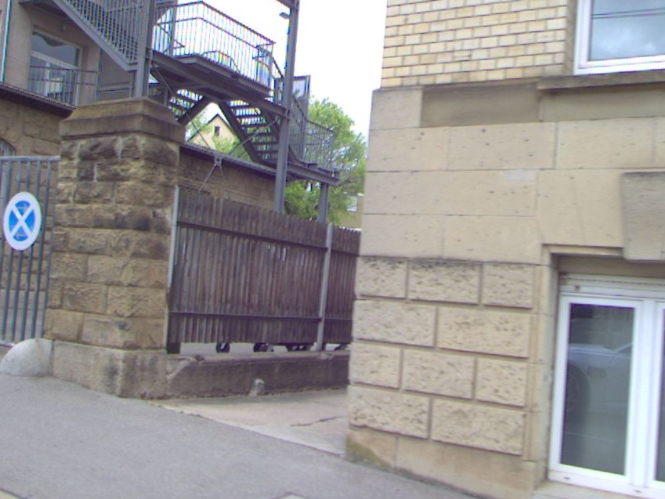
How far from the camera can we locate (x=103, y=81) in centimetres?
2020

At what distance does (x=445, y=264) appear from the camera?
5394mm

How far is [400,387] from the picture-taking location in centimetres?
551

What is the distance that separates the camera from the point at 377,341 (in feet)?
18.4

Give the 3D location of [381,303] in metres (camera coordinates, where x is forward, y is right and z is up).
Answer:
(5.66, 0.36, -0.38)

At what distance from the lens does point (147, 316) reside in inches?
283

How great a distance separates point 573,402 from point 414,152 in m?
2.02

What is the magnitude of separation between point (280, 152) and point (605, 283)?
51.0 feet

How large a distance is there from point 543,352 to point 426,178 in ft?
4.70

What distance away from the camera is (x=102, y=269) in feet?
23.5

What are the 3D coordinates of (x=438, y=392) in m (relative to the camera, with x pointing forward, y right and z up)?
(5.35, 0.74, -0.95)

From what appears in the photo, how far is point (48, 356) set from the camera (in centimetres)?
743

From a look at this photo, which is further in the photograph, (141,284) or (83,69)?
(83,69)

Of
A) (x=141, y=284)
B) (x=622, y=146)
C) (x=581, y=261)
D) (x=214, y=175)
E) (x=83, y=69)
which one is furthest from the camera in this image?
(x=83, y=69)

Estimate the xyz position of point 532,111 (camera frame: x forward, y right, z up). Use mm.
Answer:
(5210, 1345, 891)

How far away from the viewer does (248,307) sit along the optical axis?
8.73 meters

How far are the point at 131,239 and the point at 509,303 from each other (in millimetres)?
3594

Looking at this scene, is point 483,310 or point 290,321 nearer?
point 483,310

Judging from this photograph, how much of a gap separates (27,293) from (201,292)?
25.3 feet

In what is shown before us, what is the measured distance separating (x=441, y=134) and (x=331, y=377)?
518cm

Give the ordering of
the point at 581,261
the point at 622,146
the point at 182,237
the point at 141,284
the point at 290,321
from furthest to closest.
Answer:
the point at 290,321
the point at 182,237
the point at 141,284
the point at 581,261
the point at 622,146

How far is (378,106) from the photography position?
580 cm
